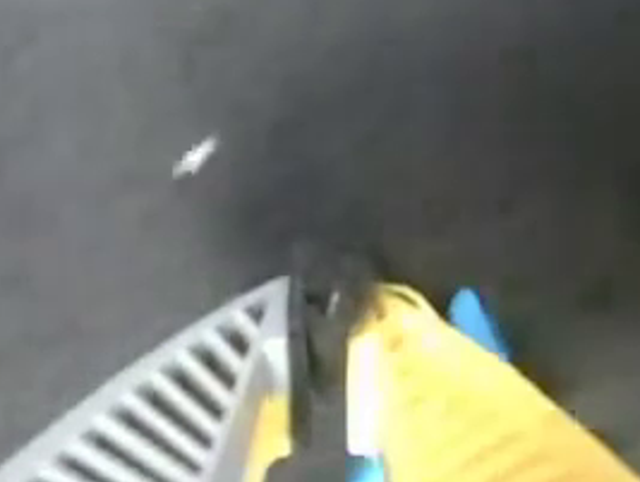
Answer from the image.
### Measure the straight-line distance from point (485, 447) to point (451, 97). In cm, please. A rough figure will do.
3 centimetres.

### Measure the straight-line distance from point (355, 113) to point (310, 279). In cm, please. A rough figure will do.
2 centimetres.

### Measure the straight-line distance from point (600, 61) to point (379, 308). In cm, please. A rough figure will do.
4 centimetres.

